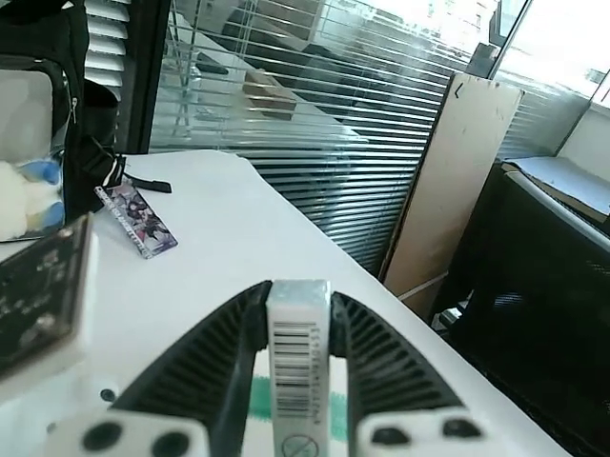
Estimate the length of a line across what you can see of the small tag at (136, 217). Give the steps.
True span ≈ 9.5 cm
Edge pixels: (115, 186), (161, 253)
Span in pixels = √((161 - 115)² + (253 - 186)²) = 81 px
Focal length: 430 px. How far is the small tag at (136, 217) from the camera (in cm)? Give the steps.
Depth = focal length · true span / span in pixels = 430 · 9.5 / 81 = 50.4 cm
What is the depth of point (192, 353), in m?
0.101
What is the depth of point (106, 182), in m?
0.482
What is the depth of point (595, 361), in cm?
54.9
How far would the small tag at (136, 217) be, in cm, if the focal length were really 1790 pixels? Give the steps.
Depth = focal length · true span / span in pixels = 1790 · 9.5 / 81 = 209.9 cm
